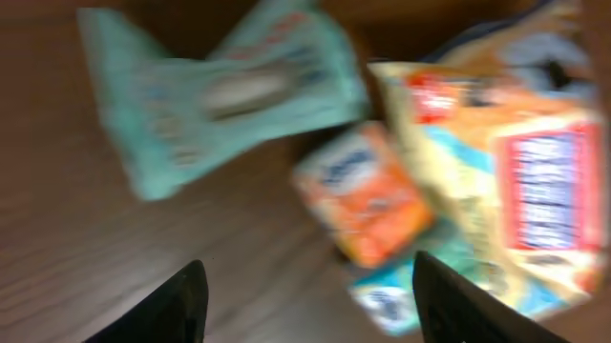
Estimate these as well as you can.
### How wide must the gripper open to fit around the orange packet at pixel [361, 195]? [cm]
5.5 cm

